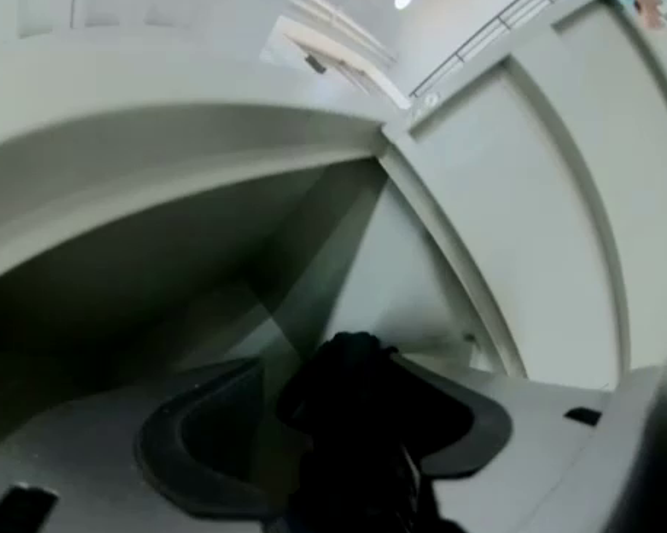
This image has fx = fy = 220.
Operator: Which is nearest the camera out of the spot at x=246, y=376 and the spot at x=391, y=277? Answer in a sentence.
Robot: The spot at x=246, y=376 is nearer the lens.
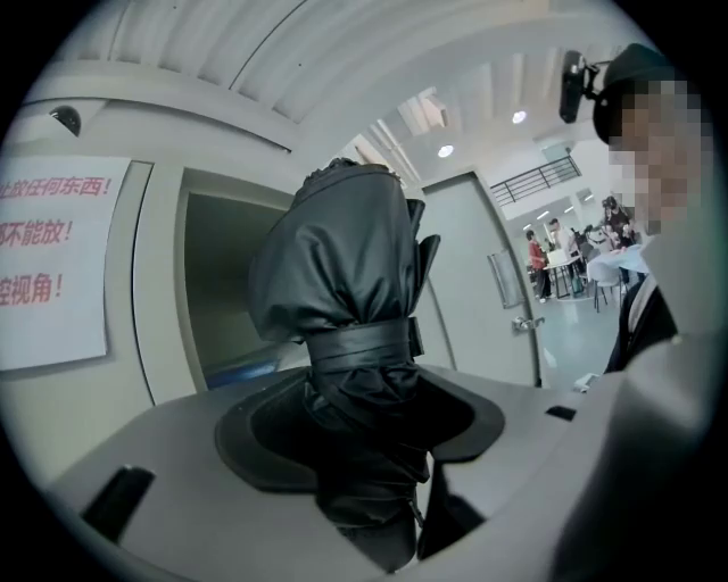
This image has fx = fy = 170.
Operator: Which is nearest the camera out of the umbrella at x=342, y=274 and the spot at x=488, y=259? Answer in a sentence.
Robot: The umbrella at x=342, y=274 is nearer the lens.
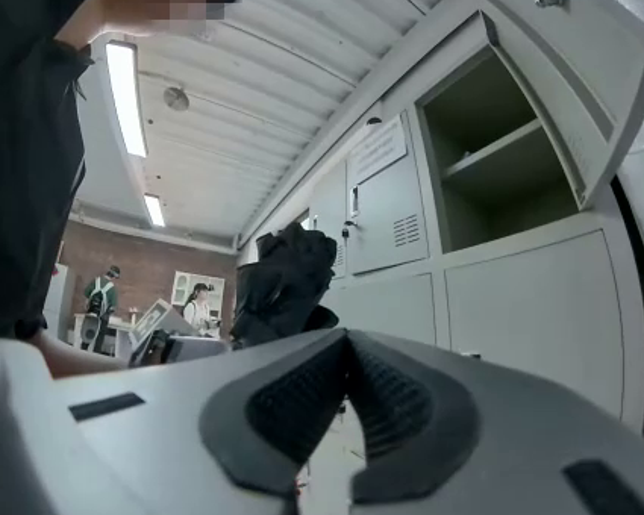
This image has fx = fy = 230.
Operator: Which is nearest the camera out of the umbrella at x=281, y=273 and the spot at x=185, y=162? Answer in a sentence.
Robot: The umbrella at x=281, y=273 is nearer the lens.
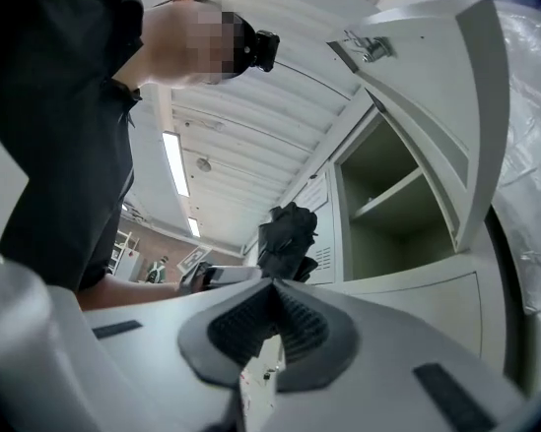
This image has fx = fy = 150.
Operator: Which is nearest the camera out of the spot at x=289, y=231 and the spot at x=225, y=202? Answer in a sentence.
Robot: The spot at x=289, y=231 is nearer the lens.
